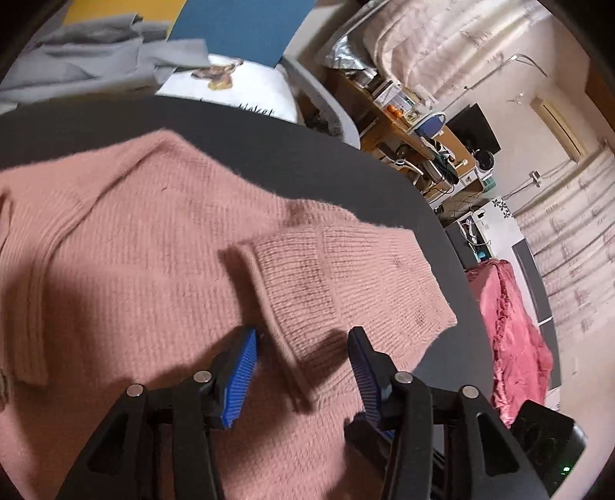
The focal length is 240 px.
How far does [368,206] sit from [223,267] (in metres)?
0.212

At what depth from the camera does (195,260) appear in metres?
0.118

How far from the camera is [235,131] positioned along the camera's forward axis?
20.2 cm

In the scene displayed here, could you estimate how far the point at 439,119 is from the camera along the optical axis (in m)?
1.253

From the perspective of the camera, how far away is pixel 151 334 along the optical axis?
0.288 feet

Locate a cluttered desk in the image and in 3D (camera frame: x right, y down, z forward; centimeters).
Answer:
(416,127), at (65.4, -80.7, 108.3)

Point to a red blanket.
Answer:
[516,338]

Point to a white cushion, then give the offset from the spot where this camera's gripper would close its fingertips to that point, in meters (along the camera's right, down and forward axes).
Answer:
(232, 92), offset (-0.158, -0.421, 0.272)

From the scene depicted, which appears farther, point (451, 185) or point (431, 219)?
point (451, 185)

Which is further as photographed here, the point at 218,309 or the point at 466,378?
the point at 466,378

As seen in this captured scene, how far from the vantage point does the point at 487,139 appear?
1.464 meters

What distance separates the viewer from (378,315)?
160mm

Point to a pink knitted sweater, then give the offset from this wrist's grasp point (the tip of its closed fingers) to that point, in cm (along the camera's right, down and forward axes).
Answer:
(147, 250), offset (-8.1, -4.3, -2.8)

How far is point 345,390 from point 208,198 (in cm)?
14.2

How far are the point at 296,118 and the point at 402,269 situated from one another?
50.3 centimetres

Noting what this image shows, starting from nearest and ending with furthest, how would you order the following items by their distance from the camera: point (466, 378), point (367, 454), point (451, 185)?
point (367, 454) → point (466, 378) → point (451, 185)

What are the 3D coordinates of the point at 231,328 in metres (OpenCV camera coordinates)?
(-0.036, 0.031, 0.113)

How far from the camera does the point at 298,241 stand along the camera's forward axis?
5.44 inches

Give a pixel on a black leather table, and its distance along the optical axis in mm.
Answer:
[307,162], 246 mm

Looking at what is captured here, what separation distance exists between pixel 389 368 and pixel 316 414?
51 millimetres

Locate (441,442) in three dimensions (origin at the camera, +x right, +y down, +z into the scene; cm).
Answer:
(14.1, 18.1, 16.0)

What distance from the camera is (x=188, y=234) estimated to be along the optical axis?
12.2 cm
